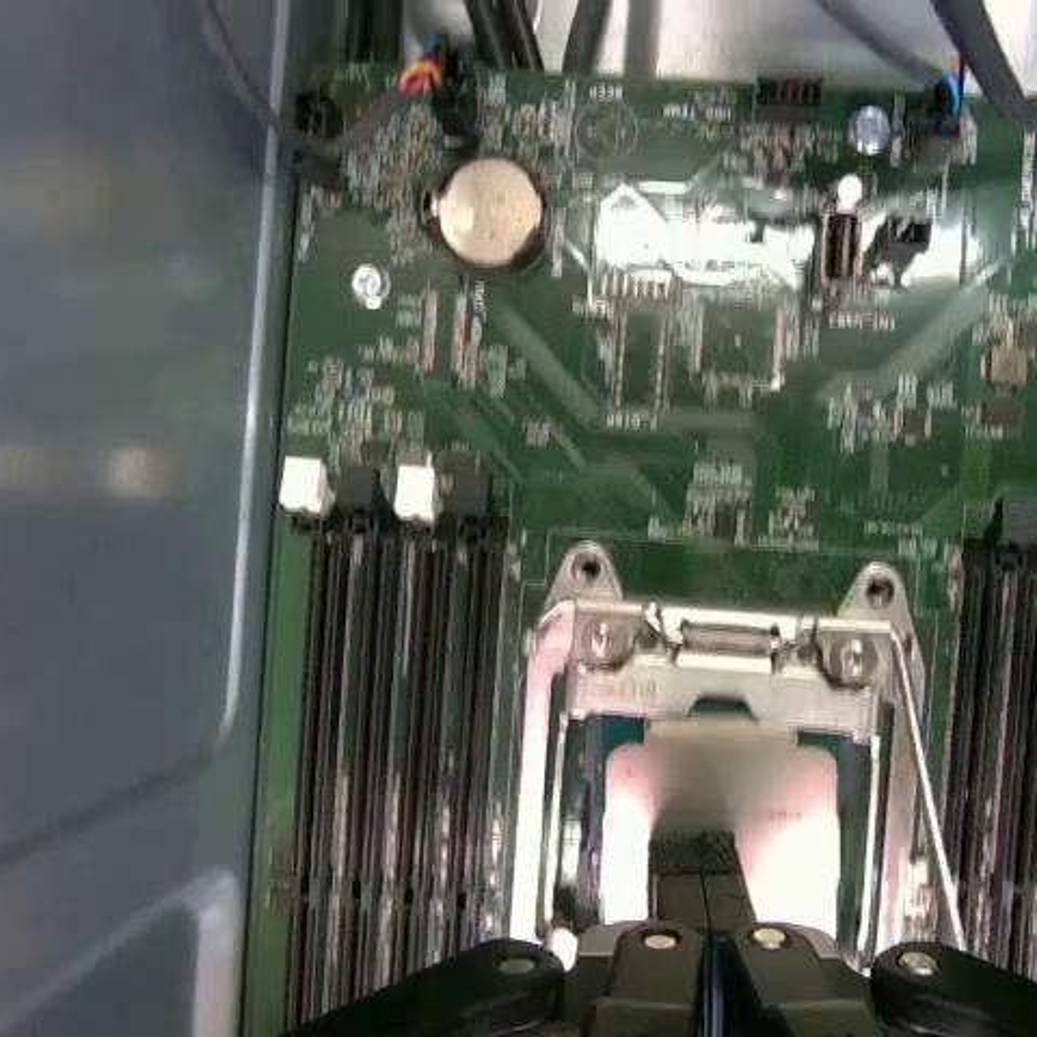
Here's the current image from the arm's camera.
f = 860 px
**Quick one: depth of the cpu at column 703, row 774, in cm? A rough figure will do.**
That's 16 centimeters.

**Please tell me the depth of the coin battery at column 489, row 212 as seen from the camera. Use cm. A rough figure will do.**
That's 16 centimeters.

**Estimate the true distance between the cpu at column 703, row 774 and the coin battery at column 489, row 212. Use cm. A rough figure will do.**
About 11 centimeters.

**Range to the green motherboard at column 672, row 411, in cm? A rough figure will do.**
Estimated at 17 centimeters.

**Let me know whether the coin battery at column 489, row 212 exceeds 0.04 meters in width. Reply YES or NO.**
NO

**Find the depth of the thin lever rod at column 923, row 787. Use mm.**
Roughly 161 millimeters from the viewpoint.

